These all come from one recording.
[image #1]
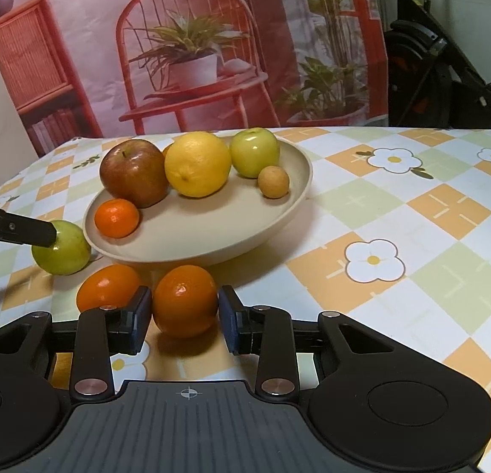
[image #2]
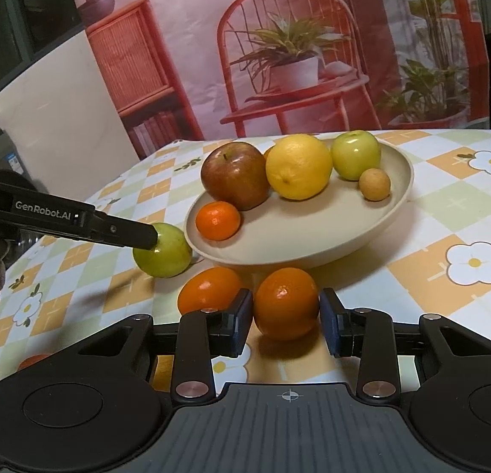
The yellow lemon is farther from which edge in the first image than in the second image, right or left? Right.
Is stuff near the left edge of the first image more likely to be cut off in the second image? No.
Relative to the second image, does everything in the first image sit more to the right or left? Left.
